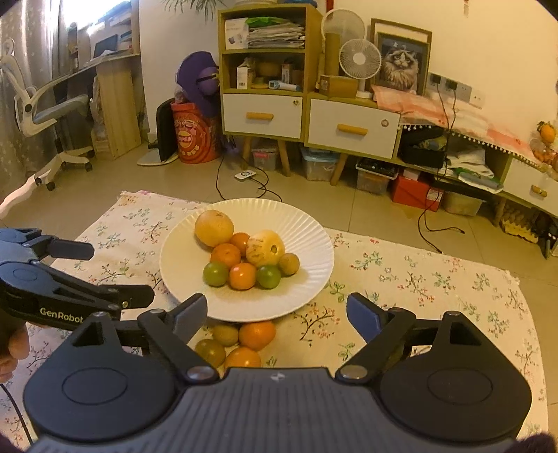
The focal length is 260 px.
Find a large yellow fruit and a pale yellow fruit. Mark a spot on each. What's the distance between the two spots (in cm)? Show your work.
Large yellow fruit: at (213, 228), depth ~ 31.9 cm
Pale yellow fruit: at (264, 248), depth ~ 30.5 cm
Difference across the image ~ 6.9 cm
Depth difference = 31.9 - 30.5 = 1.4 cm
Straight-line distance = sqrt(difference across the image**2 + depth difference**2) = sqrt(6.9**2 + 1.4**2) = 7.0 cm
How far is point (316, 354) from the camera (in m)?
0.244
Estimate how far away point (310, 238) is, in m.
0.341
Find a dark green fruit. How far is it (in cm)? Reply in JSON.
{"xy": [210, 352], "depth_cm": 22.8}
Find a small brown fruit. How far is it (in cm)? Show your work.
Position in the image: (289, 263)
Opposite edges: (283, 254), (294, 273)
Size in the image = sqrt((294 - 283)**2 + (273 - 254)**2) = 22 px
True size ~ 2.6 cm
Depth = focal length * true size / size in the image = 260 * 2.6 / 22 = 30.7 cm
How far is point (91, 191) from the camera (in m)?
1.185
